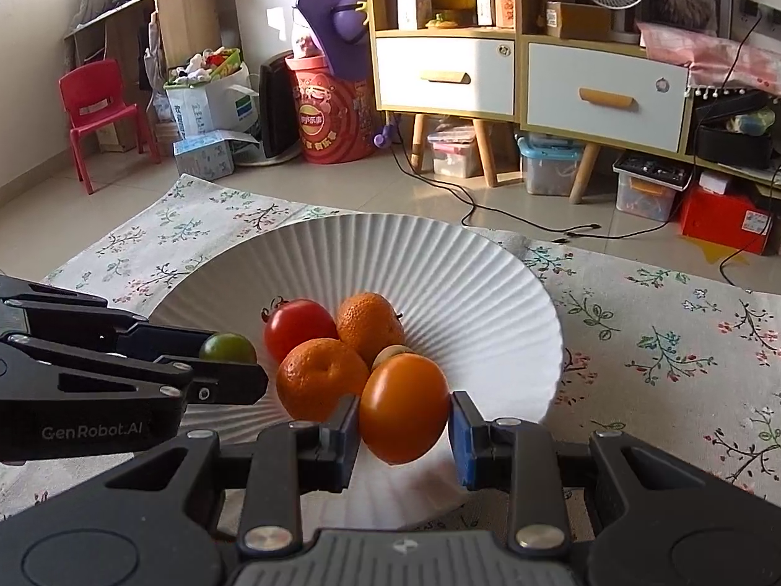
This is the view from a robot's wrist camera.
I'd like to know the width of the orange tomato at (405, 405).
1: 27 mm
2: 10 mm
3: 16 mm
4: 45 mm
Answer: 1
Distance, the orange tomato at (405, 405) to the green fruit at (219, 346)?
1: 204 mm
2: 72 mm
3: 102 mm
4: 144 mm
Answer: 3
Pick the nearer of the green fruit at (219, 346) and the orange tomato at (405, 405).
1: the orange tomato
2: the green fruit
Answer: 1
